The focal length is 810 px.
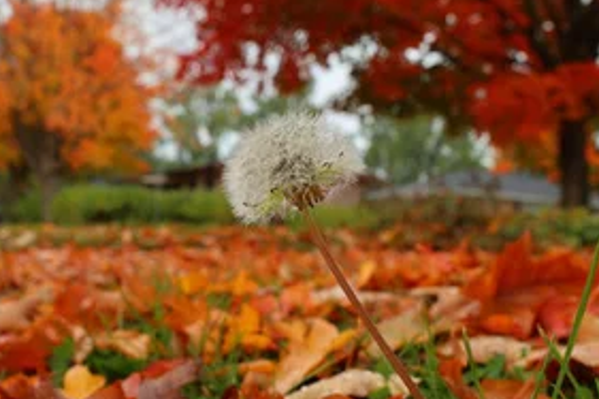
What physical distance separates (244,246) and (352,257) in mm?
2193

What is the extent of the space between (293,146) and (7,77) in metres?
22.4

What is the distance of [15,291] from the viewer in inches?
95.9

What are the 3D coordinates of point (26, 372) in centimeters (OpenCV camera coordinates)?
(-44, 28, 129)

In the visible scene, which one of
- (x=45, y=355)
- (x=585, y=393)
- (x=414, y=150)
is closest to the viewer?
(x=585, y=393)

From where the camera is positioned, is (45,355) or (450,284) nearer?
(45,355)

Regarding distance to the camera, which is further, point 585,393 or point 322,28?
point 322,28

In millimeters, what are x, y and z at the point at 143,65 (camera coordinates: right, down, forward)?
(-4163, -3591, 21213)

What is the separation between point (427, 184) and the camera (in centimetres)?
796

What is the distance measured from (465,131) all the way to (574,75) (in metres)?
3.00

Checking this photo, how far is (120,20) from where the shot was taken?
2094 centimetres

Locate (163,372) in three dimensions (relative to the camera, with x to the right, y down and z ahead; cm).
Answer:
(-16, 21, 97)

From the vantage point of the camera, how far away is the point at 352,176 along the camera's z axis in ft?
1.62

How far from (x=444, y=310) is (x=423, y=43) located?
7024 millimetres

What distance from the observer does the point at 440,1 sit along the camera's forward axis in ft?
23.0

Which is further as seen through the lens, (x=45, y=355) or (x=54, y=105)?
(x=54, y=105)

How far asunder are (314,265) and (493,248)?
105 inches

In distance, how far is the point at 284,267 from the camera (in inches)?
97.2

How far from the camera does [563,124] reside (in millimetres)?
9422

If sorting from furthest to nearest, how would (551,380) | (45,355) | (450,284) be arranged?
1. (450,284)
2. (45,355)
3. (551,380)

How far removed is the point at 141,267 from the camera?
2580 millimetres

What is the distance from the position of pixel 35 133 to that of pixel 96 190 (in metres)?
8.40

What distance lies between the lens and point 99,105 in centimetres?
2100
